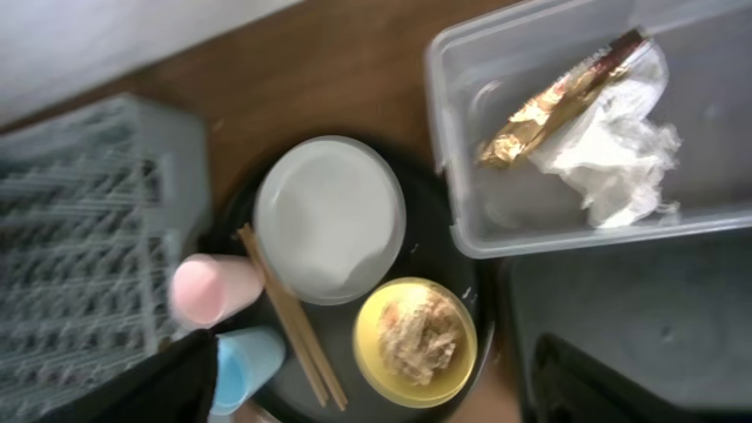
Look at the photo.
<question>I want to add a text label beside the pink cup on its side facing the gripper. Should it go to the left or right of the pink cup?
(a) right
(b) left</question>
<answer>(a) right</answer>
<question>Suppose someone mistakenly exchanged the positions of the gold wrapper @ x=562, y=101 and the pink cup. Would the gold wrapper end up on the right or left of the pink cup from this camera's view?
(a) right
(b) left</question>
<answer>(b) left</answer>
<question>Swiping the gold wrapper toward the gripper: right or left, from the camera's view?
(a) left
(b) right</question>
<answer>(a) left</answer>
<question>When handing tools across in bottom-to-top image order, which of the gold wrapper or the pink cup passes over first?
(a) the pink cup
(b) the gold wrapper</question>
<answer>(a) the pink cup</answer>
